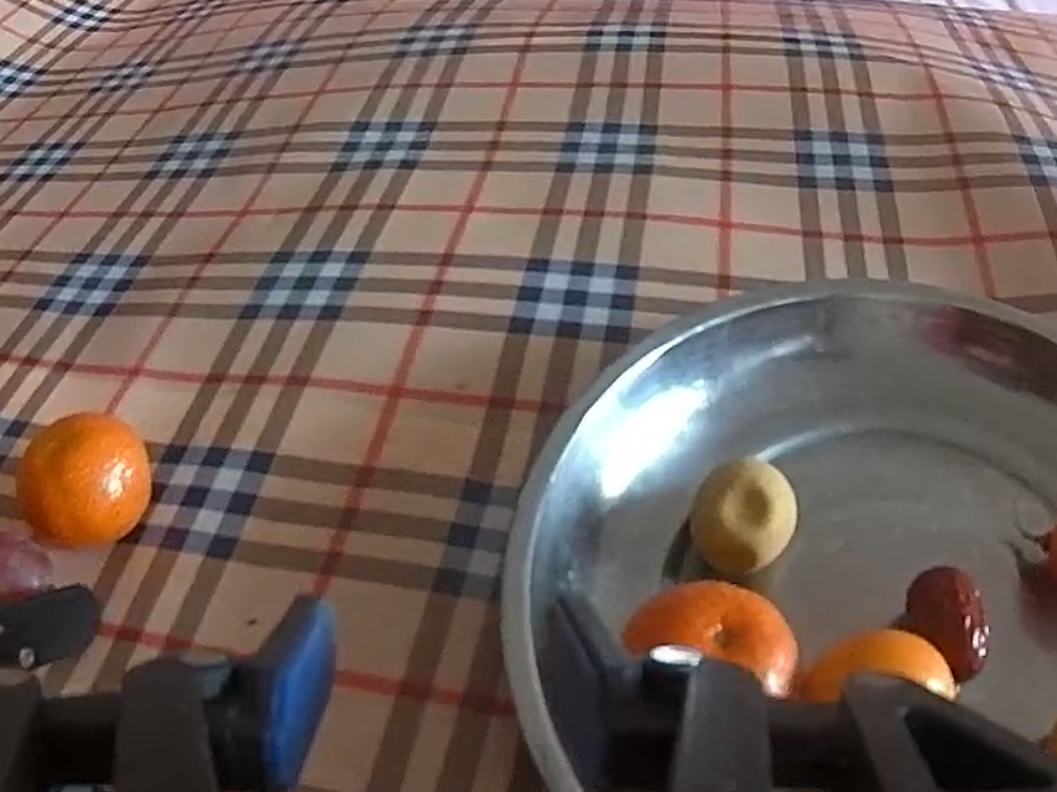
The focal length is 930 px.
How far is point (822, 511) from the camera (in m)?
0.24
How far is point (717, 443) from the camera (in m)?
0.25
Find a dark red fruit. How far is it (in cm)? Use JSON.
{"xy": [943, 603], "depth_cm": 19.9}
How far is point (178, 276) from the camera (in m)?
0.36
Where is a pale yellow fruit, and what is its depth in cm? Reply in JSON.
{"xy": [744, 507], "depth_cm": 22.1}
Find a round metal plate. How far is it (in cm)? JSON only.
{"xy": [930, 423], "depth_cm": 25.3}
